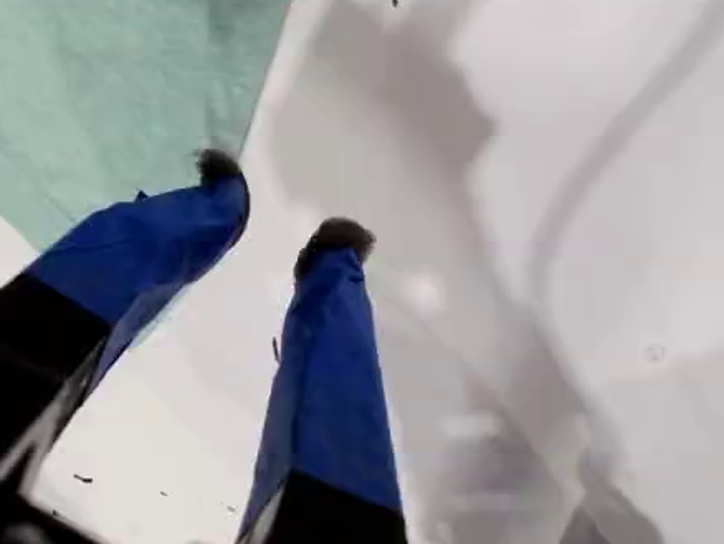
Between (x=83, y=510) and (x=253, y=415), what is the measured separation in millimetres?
117

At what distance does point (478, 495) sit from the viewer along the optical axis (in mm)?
302

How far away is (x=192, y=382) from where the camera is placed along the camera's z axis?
337mm

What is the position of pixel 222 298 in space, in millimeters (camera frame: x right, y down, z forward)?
(-56, 11, 319)

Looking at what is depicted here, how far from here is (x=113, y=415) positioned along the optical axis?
1.172ft

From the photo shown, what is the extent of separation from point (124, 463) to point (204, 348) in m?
0.079

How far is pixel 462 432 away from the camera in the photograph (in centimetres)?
29.7

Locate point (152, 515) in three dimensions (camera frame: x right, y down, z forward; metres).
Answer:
(-0.096, 0.112, 0.364)

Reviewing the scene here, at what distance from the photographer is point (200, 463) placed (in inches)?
13.65

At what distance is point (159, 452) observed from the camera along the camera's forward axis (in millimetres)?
353

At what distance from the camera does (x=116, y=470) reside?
1.199 feet

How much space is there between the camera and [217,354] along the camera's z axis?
0.328 metres

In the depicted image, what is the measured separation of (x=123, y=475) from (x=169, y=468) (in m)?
0.028

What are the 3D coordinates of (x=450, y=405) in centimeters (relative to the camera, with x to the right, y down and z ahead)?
(3.2, 4.9, 29.6)

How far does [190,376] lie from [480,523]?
130mm

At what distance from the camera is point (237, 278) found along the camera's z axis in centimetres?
31.4
